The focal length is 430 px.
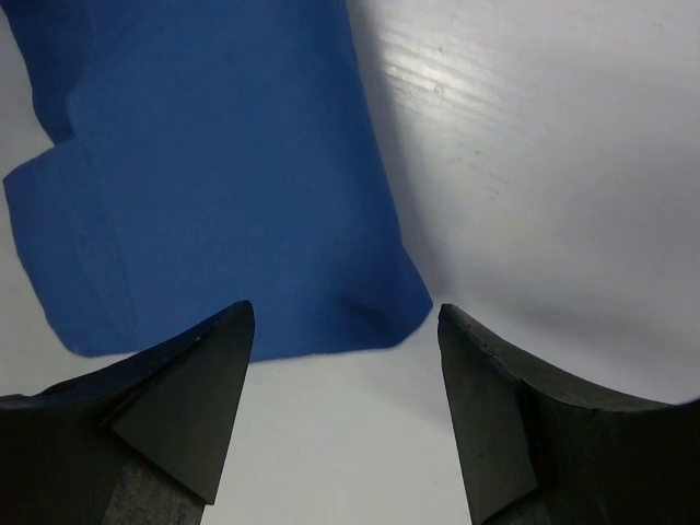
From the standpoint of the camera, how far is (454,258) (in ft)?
0.641

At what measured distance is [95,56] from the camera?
0.655 feet

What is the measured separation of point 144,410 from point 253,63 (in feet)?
0.435

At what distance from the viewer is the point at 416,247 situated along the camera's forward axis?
20.0cm

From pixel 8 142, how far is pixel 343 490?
30.6cm

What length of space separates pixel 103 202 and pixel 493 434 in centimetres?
19.8

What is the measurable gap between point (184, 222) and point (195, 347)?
0.336 feet

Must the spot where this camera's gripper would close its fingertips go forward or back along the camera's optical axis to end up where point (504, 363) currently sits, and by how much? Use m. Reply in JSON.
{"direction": "back", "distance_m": 0.059}

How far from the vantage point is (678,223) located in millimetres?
163

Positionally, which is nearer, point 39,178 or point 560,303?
point 560,303

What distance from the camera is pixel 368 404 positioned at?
23.2cm

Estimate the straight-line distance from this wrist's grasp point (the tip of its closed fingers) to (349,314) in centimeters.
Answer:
2.4

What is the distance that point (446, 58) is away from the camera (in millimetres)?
175

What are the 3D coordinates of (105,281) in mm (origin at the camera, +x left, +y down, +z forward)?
(128, 11, 215)

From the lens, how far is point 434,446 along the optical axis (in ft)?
0.738

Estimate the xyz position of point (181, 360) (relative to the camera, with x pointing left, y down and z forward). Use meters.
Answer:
(0.039, 0.022, 0.093)

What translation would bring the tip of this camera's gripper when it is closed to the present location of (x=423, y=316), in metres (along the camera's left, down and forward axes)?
(-0.033, 0.005, 0.031)

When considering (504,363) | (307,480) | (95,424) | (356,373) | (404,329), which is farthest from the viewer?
(307,480)

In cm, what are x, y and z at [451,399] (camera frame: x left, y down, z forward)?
(-2.8, 4.2, 12.8)

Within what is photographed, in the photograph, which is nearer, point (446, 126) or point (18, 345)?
point (446, 126)

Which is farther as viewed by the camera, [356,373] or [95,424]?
[356,373]

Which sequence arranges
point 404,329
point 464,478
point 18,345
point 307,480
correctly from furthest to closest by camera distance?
point 18,345
point 307,480
point 404,329
point 464,478

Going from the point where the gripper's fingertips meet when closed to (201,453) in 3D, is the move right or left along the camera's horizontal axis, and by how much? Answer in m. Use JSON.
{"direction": "left", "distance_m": 0.032}

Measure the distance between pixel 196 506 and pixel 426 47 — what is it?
0.582 ft

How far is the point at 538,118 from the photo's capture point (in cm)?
17.0

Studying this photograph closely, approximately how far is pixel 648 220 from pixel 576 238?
0.085 feet

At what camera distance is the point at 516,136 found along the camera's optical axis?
174 millimetres
